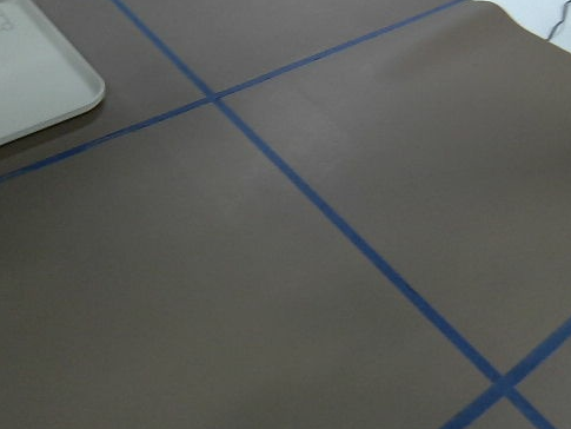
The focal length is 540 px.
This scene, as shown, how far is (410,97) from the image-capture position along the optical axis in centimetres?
59.3

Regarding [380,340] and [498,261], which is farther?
[498,261]

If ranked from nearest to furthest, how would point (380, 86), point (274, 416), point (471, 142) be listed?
point (274, 416) → point (471, 142) → point (380, 86)

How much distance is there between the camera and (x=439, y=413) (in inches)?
14.18

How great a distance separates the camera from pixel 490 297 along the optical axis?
42.0cm

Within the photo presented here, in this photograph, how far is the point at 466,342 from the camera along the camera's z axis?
0.40 m

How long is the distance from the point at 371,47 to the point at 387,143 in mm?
176

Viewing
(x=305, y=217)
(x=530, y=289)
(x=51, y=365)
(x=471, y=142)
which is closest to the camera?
(x=51, y=365)

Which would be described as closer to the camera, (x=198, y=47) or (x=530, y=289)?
(x=530, y=289)

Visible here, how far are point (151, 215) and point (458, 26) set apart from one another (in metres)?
0.47

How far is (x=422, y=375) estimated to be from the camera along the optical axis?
378 millimetres

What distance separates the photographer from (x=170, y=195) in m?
0.50

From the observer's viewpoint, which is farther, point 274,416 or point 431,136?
point 431,136

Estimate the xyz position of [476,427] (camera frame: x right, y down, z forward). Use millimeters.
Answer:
(125, 139, 354)

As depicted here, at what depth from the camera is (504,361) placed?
38.4cm

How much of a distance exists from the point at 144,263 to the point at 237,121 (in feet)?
0.63

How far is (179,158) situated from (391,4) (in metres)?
0.39

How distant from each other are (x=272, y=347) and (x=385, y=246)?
0.13 meters

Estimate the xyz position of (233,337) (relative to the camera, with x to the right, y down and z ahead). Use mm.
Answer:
(-38, 90, 400)

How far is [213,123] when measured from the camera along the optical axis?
566 mm

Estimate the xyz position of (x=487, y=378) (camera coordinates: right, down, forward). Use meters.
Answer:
(0.141, 0.115, 0.376)

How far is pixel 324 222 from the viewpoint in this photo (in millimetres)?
474

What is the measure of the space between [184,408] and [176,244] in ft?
0.47
